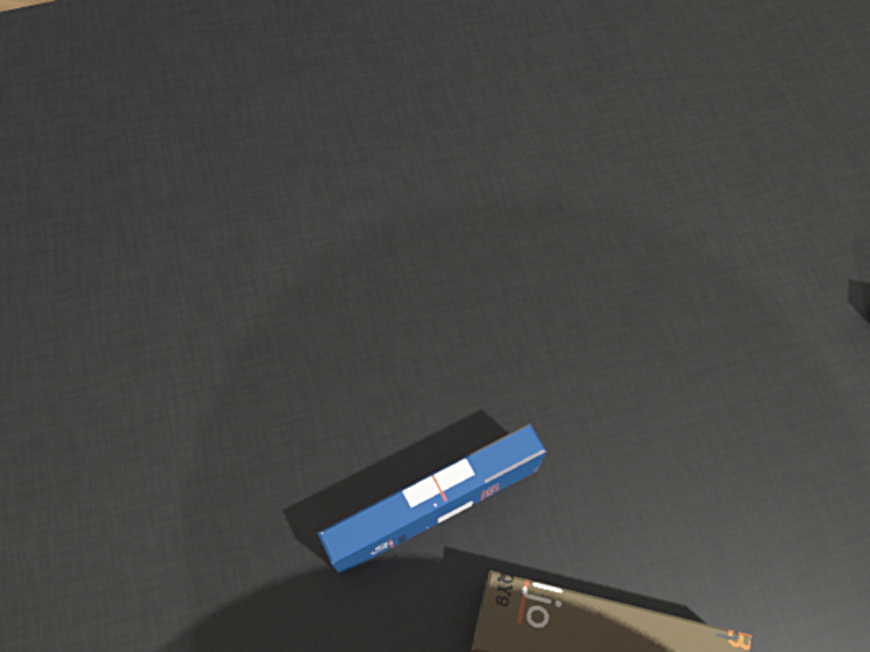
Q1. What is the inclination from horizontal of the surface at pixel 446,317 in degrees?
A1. 0 degrees

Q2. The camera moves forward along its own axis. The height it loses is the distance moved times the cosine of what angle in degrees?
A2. 23 degrees

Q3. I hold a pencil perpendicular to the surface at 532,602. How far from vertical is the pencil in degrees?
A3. 0 degrees

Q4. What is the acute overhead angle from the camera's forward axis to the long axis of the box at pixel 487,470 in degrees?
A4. 63 degrees

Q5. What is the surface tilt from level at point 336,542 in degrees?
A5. 0 degrees

